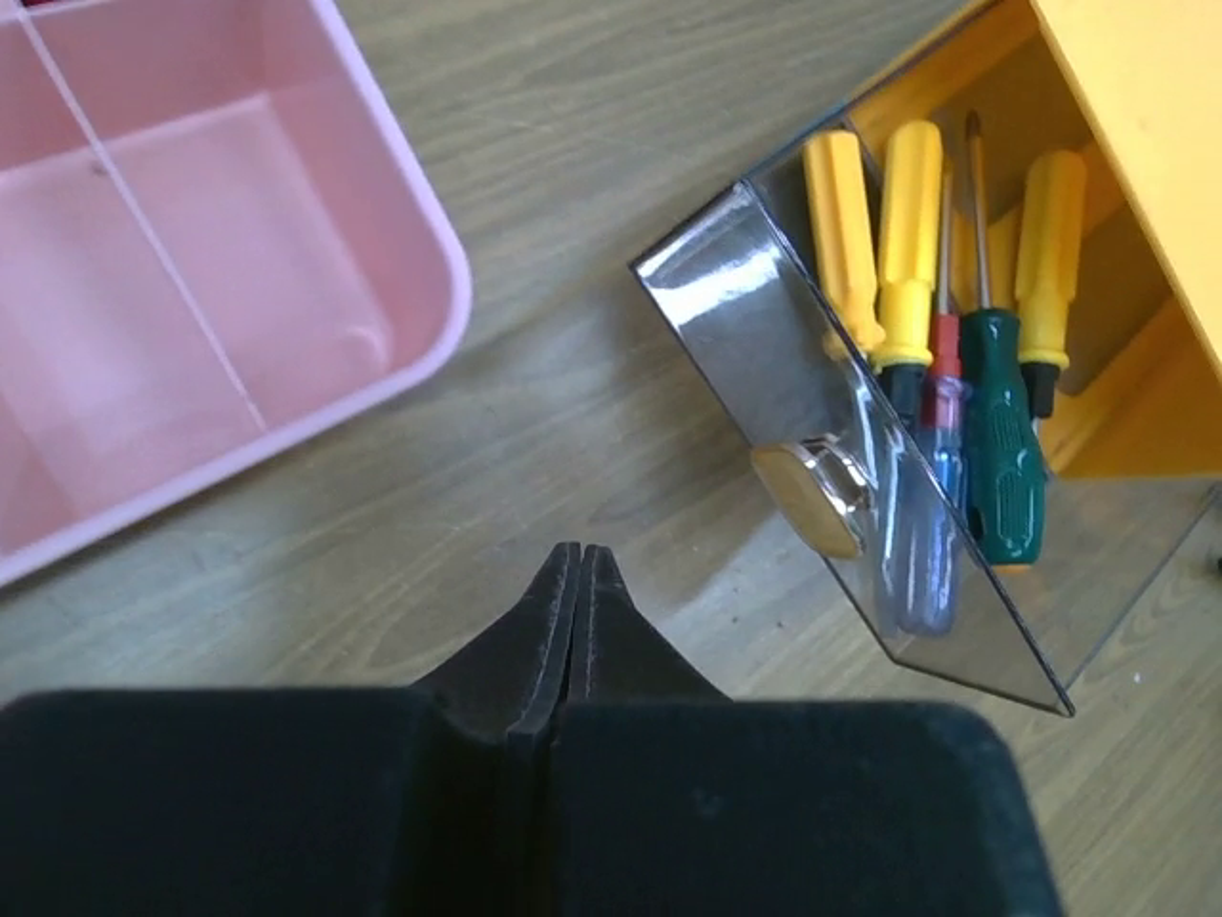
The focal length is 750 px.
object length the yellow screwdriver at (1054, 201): 4 inches.
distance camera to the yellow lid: 8 inches.
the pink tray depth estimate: 10 inches.
